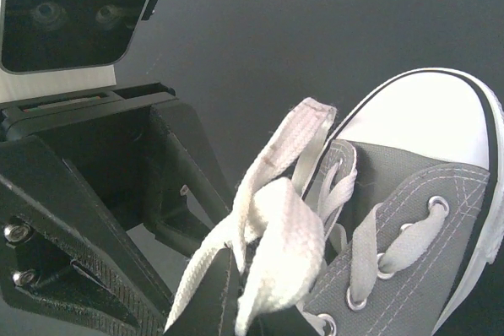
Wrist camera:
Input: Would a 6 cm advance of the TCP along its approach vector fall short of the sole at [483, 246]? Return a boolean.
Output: False
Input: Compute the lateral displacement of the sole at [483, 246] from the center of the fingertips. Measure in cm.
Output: Right by 9.6 cm.
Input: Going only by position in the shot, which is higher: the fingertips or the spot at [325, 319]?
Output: The fingertips.
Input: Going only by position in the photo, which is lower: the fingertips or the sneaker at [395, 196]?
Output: The fingertips.
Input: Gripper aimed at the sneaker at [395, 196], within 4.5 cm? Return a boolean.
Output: False
